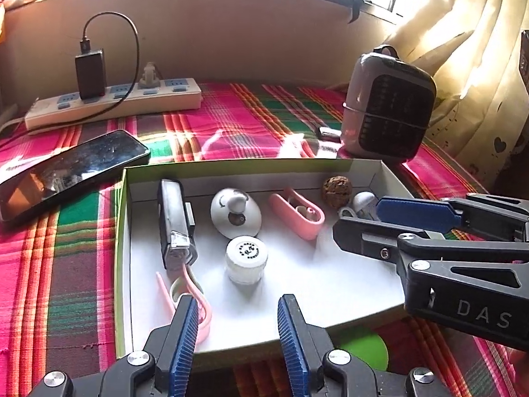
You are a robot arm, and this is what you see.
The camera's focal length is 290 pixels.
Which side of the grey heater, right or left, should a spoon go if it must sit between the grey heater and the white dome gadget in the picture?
left
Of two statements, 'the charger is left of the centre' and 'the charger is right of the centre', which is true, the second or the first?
the first
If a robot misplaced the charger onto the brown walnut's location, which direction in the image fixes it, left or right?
left
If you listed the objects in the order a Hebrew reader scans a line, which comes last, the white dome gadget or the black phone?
the black phone
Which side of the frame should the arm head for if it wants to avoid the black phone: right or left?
right
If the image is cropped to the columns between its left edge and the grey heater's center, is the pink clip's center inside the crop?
yes
